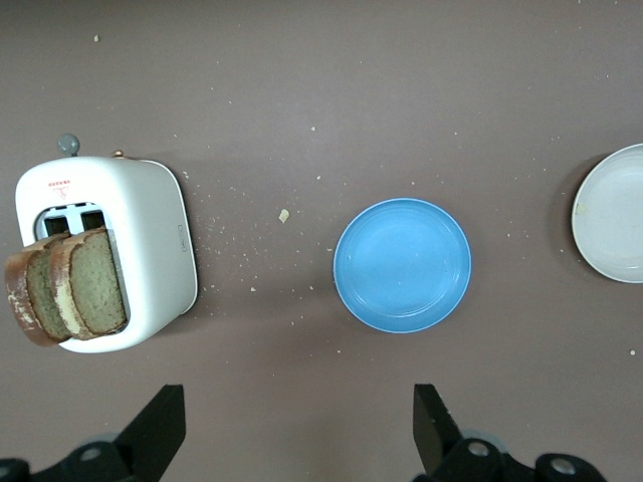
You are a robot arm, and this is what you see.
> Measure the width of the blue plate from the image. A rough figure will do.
I'd estimate 20 cm.
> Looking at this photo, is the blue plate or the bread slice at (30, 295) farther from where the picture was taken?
The blue plate is further away.
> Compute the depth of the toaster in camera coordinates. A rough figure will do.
Roughly 42 cm from the viewpoint.
